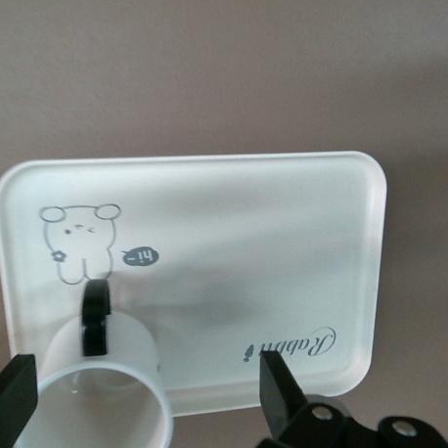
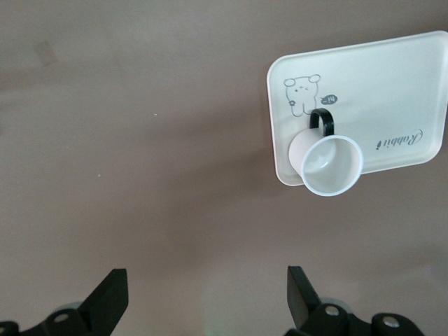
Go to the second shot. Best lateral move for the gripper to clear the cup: left.
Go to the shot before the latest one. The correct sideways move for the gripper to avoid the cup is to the right.
